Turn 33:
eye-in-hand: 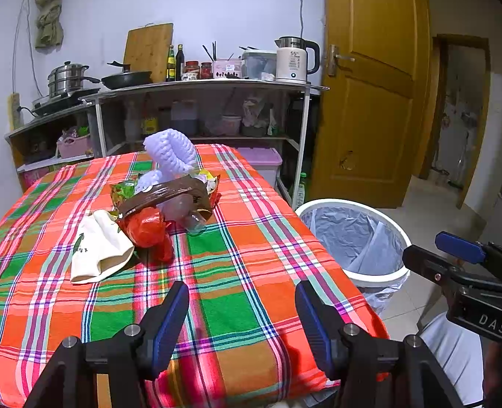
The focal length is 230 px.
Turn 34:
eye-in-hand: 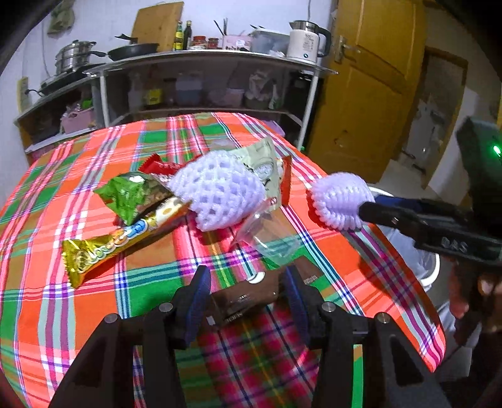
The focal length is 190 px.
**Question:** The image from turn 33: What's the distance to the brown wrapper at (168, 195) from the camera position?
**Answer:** About 235 mm

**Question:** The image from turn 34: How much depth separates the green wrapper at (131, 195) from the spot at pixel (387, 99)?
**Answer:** About 730 mm

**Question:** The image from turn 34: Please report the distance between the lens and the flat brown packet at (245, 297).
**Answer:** About 117 mm

